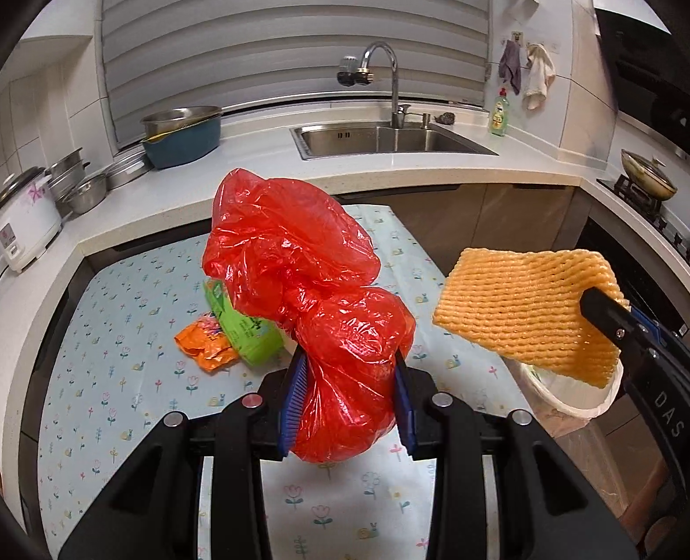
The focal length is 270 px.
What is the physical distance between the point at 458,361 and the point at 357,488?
16.9 cm

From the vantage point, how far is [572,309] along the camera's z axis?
11.5cm

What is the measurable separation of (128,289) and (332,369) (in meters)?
0.475

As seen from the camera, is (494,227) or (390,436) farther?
(494,227)

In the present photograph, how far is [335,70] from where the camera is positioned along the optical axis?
0.812m

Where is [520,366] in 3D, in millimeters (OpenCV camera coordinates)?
(216, 107, 272)

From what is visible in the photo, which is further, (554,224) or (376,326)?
(554,224)

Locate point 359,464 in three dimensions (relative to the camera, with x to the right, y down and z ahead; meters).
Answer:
(0.013, 0.162, 0.198)

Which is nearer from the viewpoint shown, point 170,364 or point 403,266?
point 170,364

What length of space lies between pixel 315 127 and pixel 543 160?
2.731ft

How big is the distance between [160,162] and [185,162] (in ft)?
0.298

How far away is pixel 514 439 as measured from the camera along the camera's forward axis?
0.054 metres

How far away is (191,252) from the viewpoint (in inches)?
17.29

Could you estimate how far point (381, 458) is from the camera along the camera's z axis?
0.201m

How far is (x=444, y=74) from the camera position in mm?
888

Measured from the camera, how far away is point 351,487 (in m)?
0.183

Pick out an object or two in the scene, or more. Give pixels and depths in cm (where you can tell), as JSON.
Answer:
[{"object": "crumpled red plastic bag", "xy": [310, 296], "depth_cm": 11.1}, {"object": "green carton", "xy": [248, 331], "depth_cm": 25.9}, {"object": "floral cloth", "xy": [124, 345], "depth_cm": 28.8}, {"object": "orange wrapper", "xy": [204, 347], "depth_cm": 26.2}, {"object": "rice cooker", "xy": [19, 217]}]

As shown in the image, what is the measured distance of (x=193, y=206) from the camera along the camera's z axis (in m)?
0.442
